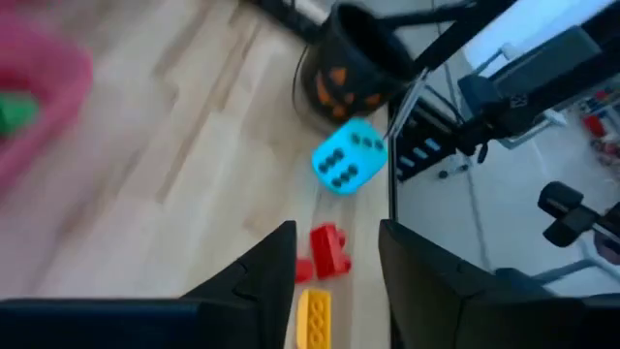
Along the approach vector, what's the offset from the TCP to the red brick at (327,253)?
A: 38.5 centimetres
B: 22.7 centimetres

B: 22.7 centimetres

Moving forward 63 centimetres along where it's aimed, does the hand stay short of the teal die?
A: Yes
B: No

B: No

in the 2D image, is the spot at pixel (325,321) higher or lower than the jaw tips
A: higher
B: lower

B: lower

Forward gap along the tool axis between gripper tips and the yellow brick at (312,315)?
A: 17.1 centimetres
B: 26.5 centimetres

A: 17.1 centimetres

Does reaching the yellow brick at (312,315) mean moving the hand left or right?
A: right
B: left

B: left

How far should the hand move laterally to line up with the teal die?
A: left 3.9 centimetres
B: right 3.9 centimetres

B: right 3.9 centimetres

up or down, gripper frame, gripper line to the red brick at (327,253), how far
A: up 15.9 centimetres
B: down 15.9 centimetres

B: down 15.9 centimetres

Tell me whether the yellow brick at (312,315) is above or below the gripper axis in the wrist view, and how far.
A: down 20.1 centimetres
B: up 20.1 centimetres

A: down 20.1 centimetres

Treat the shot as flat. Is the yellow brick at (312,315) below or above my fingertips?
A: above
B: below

B: below

